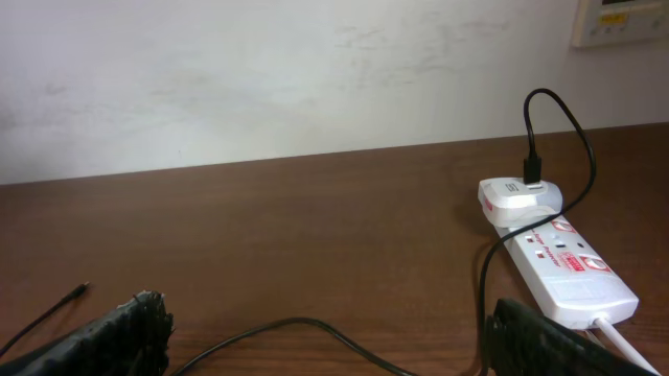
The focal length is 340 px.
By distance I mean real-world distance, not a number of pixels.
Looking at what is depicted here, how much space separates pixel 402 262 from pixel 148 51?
0.527 meters

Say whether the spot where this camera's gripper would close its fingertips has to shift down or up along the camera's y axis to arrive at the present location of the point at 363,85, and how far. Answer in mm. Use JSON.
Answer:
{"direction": "up", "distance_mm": 204}

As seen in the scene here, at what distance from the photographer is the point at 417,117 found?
23.06 inches

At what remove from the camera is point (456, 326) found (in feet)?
0.915

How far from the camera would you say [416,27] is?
51.8 centimetres

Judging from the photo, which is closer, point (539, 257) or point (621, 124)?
point (539, 257)

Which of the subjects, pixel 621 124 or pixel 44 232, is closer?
pixel 44 232

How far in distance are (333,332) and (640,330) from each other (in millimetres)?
234

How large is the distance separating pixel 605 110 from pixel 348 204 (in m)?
0.466

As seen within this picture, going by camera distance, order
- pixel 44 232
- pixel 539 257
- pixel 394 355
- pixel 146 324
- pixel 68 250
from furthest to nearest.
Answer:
pixel 44 232 → pixel 68 250 → pixel 539 257 → pixel 394 355 → pixel 146 324

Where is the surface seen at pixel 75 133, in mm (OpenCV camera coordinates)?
(-487, -103, 639)

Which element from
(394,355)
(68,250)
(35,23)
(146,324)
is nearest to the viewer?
(146,324)

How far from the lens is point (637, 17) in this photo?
1.558ft

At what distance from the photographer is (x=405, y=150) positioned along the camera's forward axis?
59.6cm

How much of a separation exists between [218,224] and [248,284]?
5.53 inches

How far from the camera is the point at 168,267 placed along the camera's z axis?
1.298 feet

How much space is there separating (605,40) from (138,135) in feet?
2.577

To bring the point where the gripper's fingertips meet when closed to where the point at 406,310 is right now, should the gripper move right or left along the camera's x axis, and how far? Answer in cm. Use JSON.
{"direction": "right", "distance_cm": 6.6}

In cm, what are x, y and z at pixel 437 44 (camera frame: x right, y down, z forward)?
(16.5, -22.3, 52.7)

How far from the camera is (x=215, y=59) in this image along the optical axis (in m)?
0.559

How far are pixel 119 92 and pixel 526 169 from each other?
64.3cm

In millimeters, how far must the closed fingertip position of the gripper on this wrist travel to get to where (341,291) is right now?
244

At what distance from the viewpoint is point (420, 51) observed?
1.754ft

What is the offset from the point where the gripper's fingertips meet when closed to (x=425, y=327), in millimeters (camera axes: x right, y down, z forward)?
(79, 82, 187)

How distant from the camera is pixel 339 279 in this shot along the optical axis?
0.344 meters

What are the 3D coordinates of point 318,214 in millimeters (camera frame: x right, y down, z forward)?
(-18, 37, 456)

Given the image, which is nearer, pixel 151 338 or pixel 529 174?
pixel 151 338
